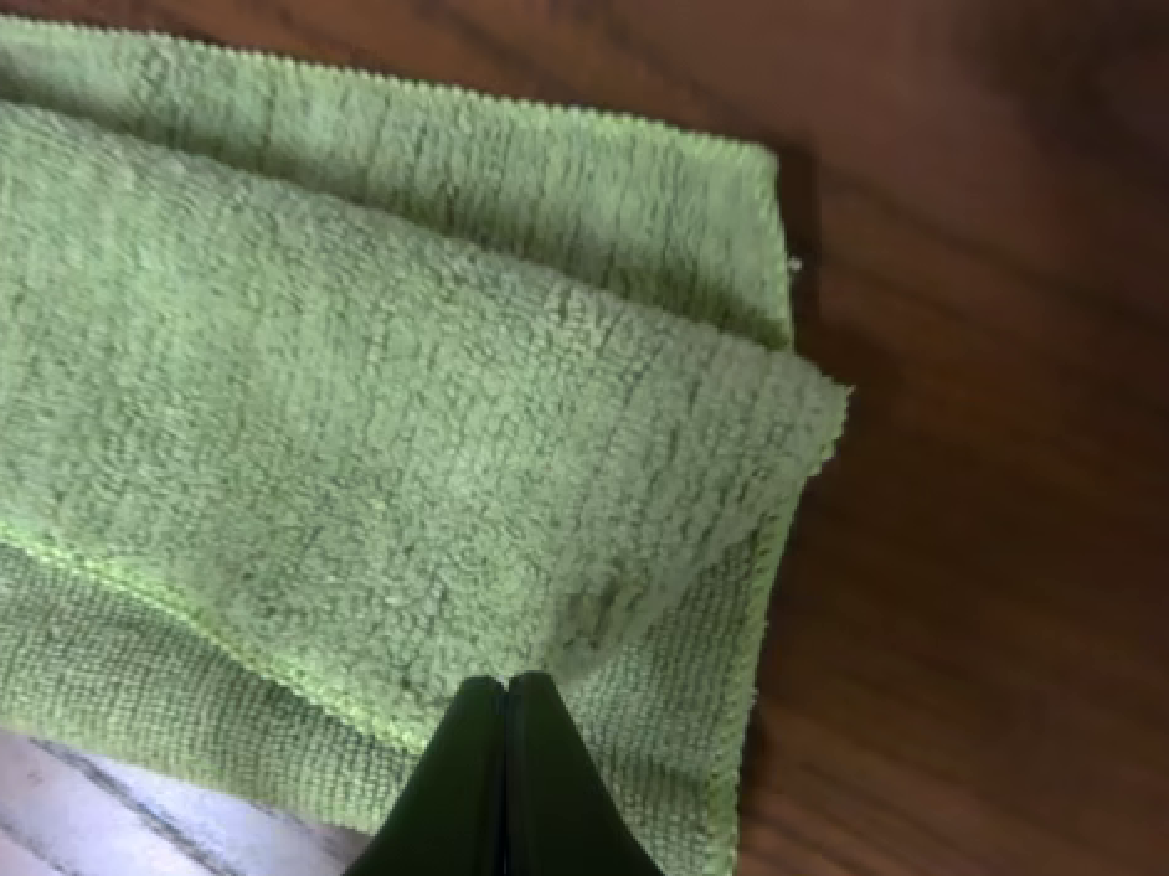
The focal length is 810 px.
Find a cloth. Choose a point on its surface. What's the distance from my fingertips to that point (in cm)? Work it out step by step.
Where the fingertips would meet: pixel (495, 738), depth ≈ 9.5 cm
Cloth: pixel (269, 405), depth ≈ 13.9 cm
Forward = object depth − fingertip depth = 13.9 − 9.5 = 4.4 cm
Right of the fingertips ≈ -3.9 cm
Down from the fingertips ≈ -4.1 cm
Distance = √(forward² + right² + down²) = √(4.4² + (-3.9)² + (-4.1)²) = 7.2 cm
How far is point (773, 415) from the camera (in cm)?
12.3
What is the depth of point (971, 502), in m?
0.133
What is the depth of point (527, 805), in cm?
6.6
